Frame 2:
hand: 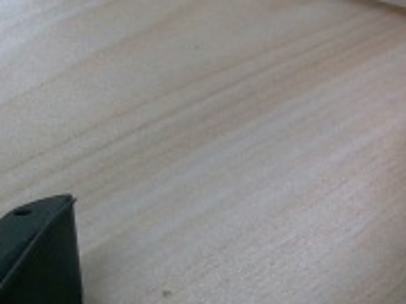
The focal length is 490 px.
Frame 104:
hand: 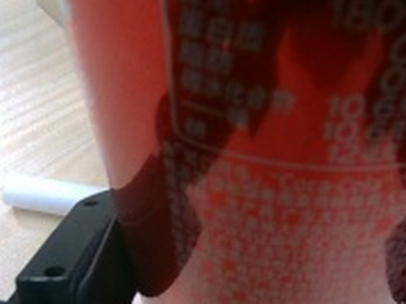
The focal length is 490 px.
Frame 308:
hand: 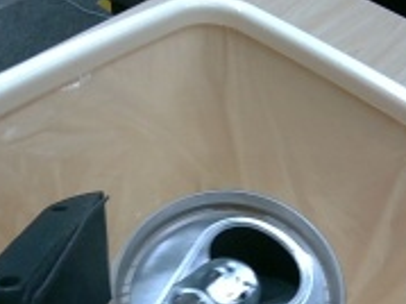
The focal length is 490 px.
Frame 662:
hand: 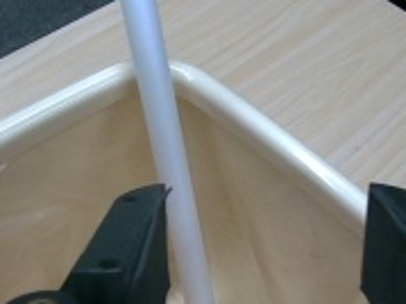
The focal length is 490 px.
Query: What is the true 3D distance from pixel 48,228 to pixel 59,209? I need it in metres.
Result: 0.009 m
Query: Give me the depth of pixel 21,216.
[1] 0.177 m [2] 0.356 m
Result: 1
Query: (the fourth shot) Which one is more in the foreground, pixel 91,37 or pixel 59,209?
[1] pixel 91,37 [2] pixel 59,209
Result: 2
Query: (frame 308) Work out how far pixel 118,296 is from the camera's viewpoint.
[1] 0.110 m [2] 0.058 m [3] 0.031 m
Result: 1
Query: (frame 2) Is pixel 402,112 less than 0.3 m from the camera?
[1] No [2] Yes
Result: 2
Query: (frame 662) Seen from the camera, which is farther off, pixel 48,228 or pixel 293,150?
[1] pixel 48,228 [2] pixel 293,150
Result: 1
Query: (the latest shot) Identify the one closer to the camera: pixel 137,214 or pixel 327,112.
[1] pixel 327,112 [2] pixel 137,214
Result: 2
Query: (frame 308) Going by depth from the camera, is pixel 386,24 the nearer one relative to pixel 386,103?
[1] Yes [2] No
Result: 2
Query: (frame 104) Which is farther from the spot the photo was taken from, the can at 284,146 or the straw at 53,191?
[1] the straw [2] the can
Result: 1
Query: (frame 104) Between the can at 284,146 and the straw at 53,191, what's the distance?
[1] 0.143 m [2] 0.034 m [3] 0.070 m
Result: 1
